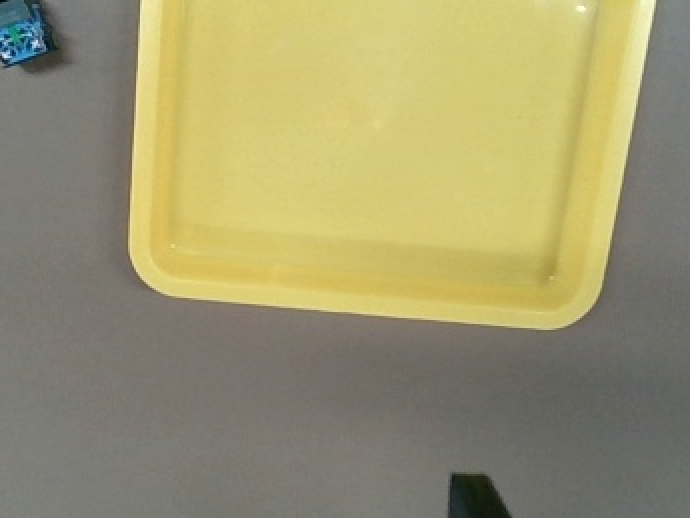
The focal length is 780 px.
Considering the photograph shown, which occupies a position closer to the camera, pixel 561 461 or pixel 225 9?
pixel 225 9

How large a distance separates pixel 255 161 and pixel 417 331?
17.6 cm

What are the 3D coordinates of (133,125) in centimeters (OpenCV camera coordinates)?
(-15.0, -9.5, 53.4)

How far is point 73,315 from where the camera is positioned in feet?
1.87

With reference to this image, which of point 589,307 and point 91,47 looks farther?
point 589,307

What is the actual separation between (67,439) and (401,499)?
0.878 ft

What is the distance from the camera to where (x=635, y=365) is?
609 mm

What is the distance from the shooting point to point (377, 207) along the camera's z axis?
1.844ft

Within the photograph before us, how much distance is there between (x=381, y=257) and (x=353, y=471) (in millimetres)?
176

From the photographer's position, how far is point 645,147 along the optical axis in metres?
0.56

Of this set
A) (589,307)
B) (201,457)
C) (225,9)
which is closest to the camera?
(225,9)

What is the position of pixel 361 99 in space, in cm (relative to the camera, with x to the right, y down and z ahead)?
(1.0, -11.2, 53.9)

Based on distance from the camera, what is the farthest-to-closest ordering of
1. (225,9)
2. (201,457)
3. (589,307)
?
(201,457), (589,307), (225,9)

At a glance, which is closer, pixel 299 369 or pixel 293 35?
pixel 293 35

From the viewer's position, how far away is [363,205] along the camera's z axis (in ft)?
1.84

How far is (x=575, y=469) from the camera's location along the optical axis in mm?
632

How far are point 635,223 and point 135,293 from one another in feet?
1.21

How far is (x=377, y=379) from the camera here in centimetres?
60.0

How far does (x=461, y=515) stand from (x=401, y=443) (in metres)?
0.48

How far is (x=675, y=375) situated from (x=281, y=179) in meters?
0.34

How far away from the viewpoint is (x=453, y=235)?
22.52 inches

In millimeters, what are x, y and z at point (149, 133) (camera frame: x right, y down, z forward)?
(-132, -85, 508)

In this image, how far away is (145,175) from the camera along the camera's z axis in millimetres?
519
